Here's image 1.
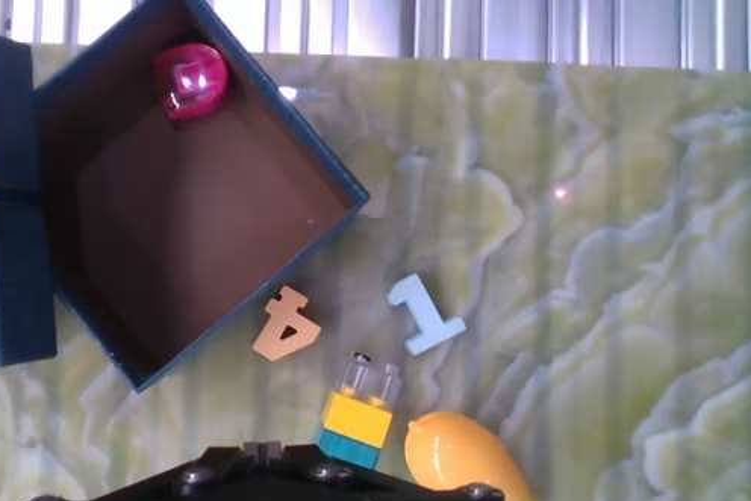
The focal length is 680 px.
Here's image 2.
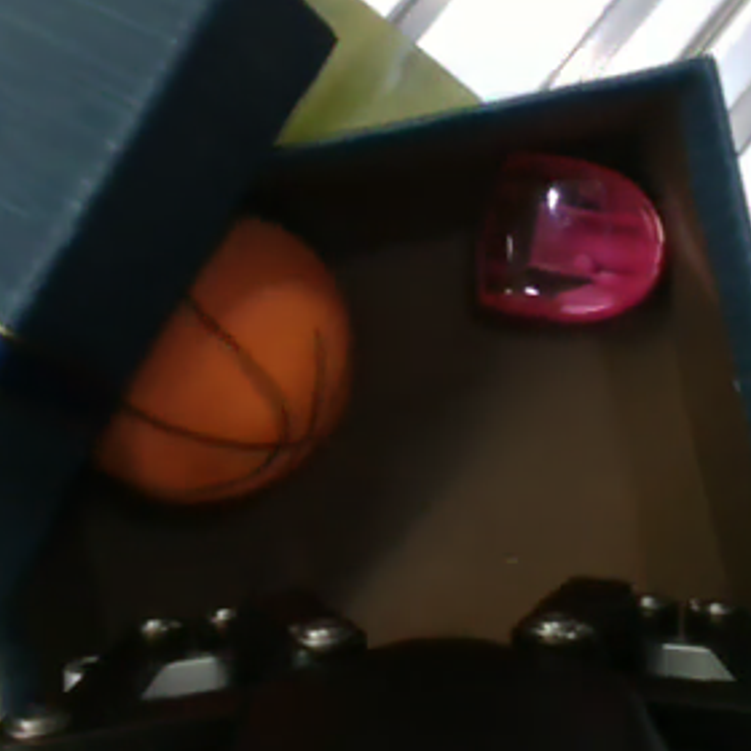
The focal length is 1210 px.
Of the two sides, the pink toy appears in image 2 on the right.
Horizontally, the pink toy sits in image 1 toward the left.
